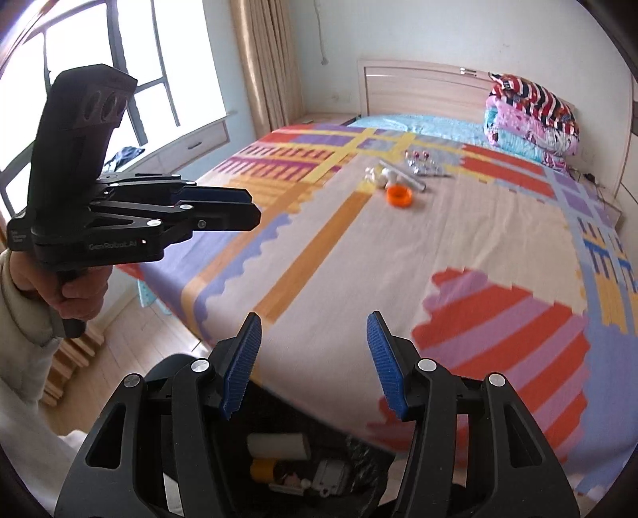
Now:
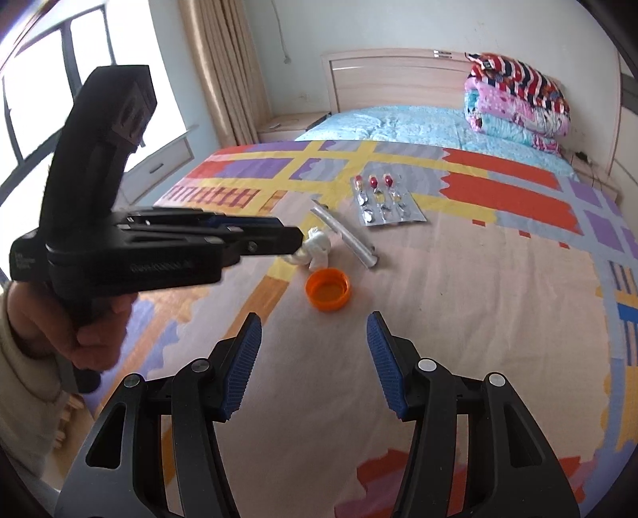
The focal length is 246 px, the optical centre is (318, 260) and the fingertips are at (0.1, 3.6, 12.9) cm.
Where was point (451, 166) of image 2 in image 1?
[467, 153]
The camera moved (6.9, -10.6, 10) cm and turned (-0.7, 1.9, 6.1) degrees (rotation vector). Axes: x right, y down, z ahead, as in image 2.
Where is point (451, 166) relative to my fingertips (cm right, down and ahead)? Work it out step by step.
Match in image 1: (467, 153)
Lens distortion: too large to triangulate
Depth by eye: about 25.7 cm
Right of the camera: about 16.5 cm
Down from the camera: about -11.7 cm
Offset = (right, down, depth) - fingertips = (16.5, -11.7, 25.7) - (0.1, 3.6, 12.9) = (16.4, -15.3, 12.8) cm
Would closing now pinch that exact spot? no
